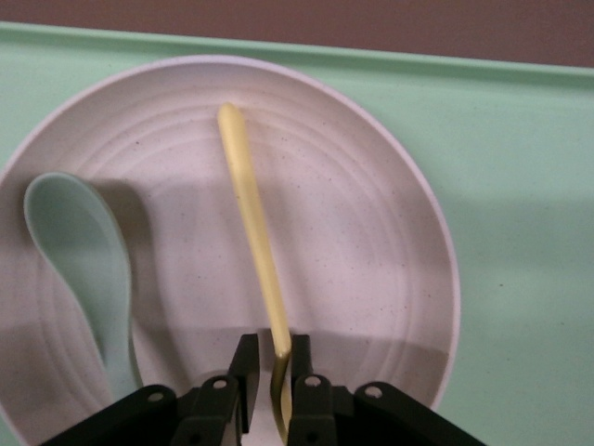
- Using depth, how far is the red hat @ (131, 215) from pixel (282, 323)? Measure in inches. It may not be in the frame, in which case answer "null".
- null
- i need the depth for pixel (59, 306)
Measure in inches.
- about 6.4 inches
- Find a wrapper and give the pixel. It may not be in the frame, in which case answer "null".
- null
